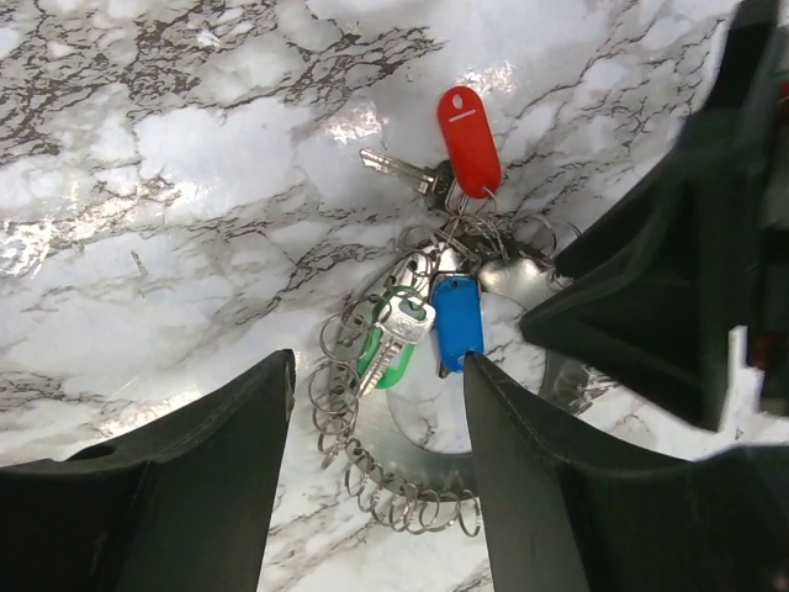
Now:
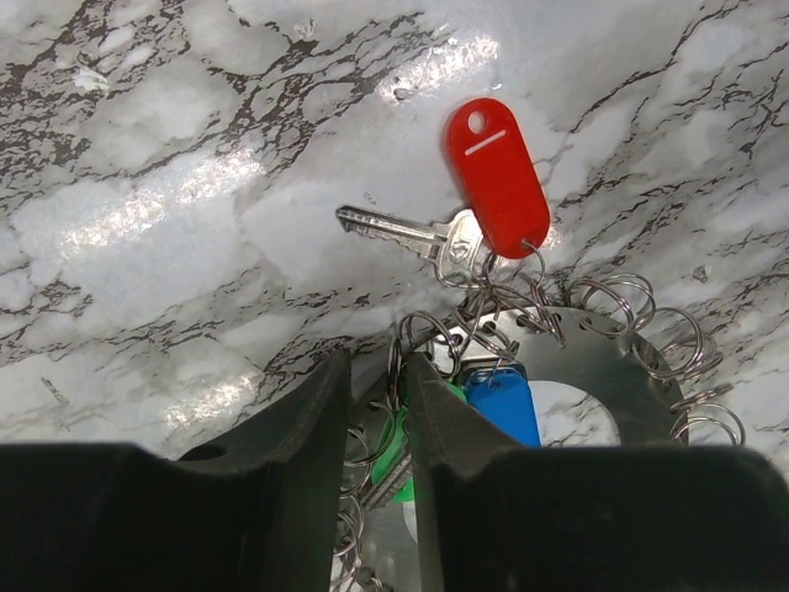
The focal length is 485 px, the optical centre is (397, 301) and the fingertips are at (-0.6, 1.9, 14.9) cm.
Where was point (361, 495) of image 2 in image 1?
[354, 376]
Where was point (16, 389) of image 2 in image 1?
[111, 258]
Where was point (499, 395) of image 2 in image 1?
[456, 292]
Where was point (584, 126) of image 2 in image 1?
[525, 115]
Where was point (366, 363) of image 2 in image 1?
[369, 266]
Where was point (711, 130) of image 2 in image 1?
[604, 129]
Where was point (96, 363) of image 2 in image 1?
[174, 244]
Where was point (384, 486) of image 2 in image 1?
[368, 373]
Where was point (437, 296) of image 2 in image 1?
[423, 221]
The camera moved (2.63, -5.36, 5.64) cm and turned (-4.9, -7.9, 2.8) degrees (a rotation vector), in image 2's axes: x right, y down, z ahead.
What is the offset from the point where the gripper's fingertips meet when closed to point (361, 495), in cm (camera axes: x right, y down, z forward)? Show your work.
Same point in image 1: (354, 376)
Lens distortion: small
Corrected for the turn = (354, 376) rotated by (4.9, 7.9, -2.8) degrees = (424, 334)
Disparity in y = 334 - 495 = -161 px
Pixels from centre = 334 - 301 = 33 px
Depth = (focal length * move down - pixels from centre * move ahead) / disparity = (485 * (-5.36) - 33 * 5.64) / (-161) = (-2599.6 - 186.12) / (-161) = -2785.72 / (-161) = 17.3 cm
Right of the camera = (x - centre x) * depth / focal length = (361 - 397) * 17.3 / 485 = -1.3 cm
Down from the camera = (y - centre y) * depth / focal length = (495 - 301) * 17.3 / 485 = 6.9 cm
Offset = (right, down, depth) - fingertips = (-1.3, 6.9, 17.3) - (-0.6, 1.9, 14.9) = (-0.7, 5.0, 2.4) cm
Between the fingers? no
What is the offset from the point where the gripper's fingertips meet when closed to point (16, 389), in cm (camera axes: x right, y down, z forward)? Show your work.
Same point in image 1: (111, 258)
Lens distortion: small
Corrected for the turn = (111, 258) rotated by (4.9, 7.9, -2.8) degrees = (190, 232)
Disparity in x = 190 - 16 = 174 px
Pixels from centre = 190 - 397 = -207 px
Depth = (focal length * move right - pixels from centre * move ahead) / disparity = (485 * 2.63 - (-207) * 5.64) / 174 = (1275.55 - (-1167.48)) / 174 = 2443.03 / 174 = 14.0 cm
Right of the camera: about -11.2 cm
Down from the camera: about 2.6 cm
Offset = (right, down, depth) - fingertips = (-11.2, 2.6, 14.0) - (-0.6, 1.9, 14.9) = (-10.6, 0.7, -0.9) cm
Between the fingers? no
